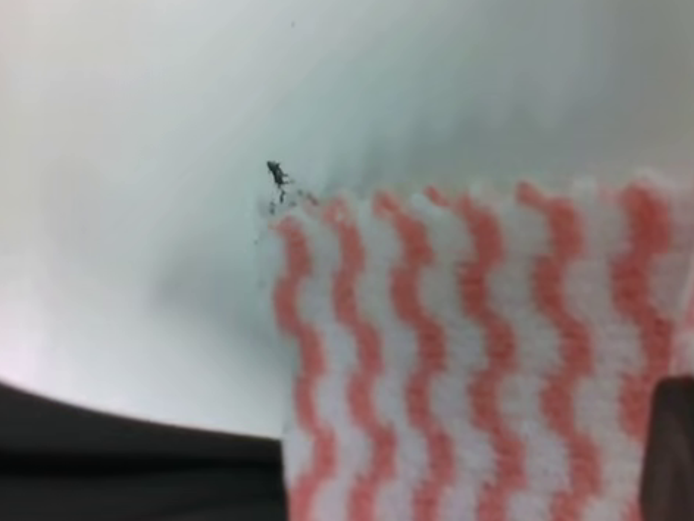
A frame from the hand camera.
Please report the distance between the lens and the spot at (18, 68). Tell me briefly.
Its depth is about 23.9 centimeters.
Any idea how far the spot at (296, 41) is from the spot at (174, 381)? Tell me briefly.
The distance is about 8.6 centimeters.
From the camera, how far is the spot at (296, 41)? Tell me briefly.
Its depth is about 19.8 centimeters.
